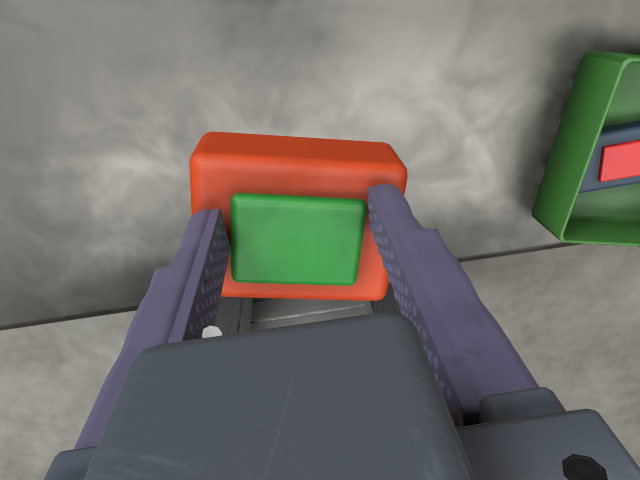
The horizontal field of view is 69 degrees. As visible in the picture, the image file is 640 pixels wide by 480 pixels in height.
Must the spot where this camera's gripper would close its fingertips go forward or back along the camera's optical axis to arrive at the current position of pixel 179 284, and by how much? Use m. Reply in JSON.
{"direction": "back", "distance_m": 0.047}

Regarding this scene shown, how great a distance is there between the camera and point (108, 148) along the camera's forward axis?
359mm

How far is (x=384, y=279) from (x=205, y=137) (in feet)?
0.290

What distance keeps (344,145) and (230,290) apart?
0.072 metres

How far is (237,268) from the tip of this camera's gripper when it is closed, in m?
0.029

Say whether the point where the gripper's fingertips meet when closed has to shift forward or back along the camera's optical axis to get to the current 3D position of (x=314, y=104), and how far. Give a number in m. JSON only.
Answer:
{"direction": "forward", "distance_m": 0.187}

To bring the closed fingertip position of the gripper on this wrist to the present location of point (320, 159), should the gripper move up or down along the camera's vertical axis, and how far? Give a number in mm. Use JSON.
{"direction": "up", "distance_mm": 20}

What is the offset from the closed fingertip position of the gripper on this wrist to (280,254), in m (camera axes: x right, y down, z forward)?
(-0.006, 0.013, 0.000)

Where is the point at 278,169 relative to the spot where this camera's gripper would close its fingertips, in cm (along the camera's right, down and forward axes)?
(-0.6, -1.6, -0.9)

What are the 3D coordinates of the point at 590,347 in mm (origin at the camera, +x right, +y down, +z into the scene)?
(970, 386, 1659)

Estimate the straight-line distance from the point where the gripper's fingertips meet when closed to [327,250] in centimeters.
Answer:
1.6

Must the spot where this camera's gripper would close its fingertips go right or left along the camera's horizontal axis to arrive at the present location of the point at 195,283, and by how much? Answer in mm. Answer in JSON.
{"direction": "left", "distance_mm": 25}

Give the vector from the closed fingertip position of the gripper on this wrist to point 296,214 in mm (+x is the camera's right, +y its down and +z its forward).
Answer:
(0, -1, -7)

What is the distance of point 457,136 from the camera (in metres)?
0.376

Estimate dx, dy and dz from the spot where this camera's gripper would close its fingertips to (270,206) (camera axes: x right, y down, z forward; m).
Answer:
(-0.009, -0.003, -0.009)

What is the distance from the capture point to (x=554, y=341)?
1.634 meters

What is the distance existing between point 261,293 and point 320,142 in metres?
0.064

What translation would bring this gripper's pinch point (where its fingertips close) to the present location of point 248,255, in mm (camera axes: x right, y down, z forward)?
(-18, 14, -1)

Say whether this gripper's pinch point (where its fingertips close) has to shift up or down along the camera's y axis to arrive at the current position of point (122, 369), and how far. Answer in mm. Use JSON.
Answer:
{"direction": "down", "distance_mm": 35}

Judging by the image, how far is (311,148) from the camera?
172 mm
